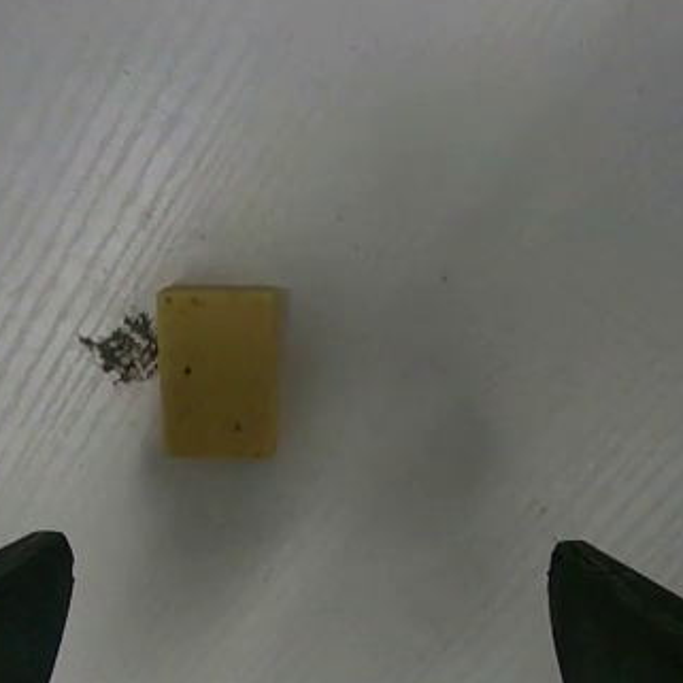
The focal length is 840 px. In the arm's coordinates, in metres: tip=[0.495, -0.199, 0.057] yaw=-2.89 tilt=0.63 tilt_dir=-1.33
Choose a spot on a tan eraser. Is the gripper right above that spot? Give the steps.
Tan eraser: at (213, 330)
Where the gripper would land: (309, 509)
Error right in the image ≈ -0.017 m
Error up in the image ≈ 0.038 m
Image right, in the arm's axes = (cos(yaw), sin(yaw)) = (cos(-2.89), sin(-2.89)) = (-0.969, -0.249)
Image up, in the arm's axes = (-sin(yaw), cos(yaw)) = (0.249, -0.969)
Move = error right × image right + error up × image up = -0.017 × (-0.969, -0.249) + 0.038 × (0.249, -0.969) = (0.026, -0.033) m
Target = tip + move = (0.495, -0.199) + (0.026, -0.033) = (0.521, -0.232) m
Length of the move = √(0.026² + (-0.033)²) = 0.042 m
Lined up (within 0.02 m)? 0.042 ≥ 0.02, so no
